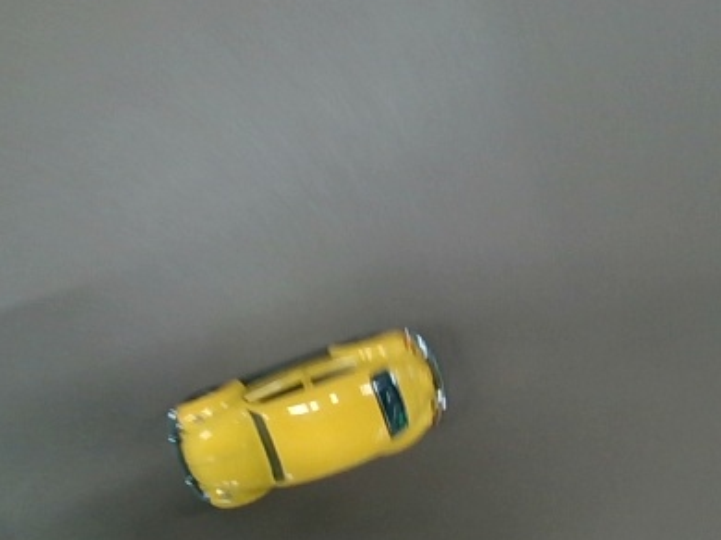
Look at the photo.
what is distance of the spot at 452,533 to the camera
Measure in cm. 30.7 cm
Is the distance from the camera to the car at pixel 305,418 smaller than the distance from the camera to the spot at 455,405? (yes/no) yes
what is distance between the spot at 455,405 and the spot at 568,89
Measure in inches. 5.3 in
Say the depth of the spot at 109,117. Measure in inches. 11.0 in
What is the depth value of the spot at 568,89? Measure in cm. 29.8 cm
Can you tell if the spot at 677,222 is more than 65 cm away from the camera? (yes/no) no
